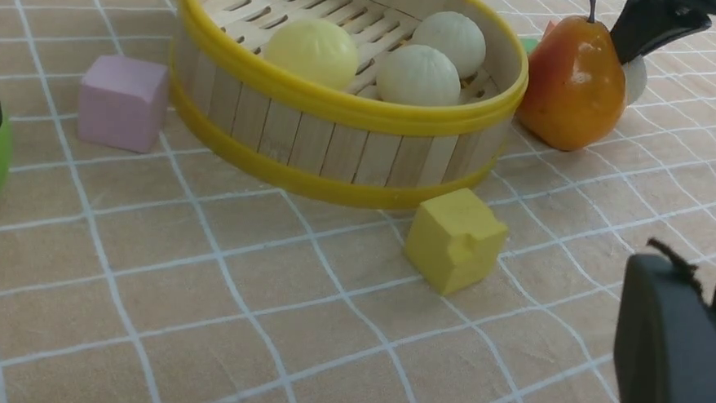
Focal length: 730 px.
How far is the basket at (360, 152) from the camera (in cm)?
41.7
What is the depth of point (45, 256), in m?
0.314
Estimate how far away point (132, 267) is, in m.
0.322
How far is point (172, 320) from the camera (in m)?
0.305
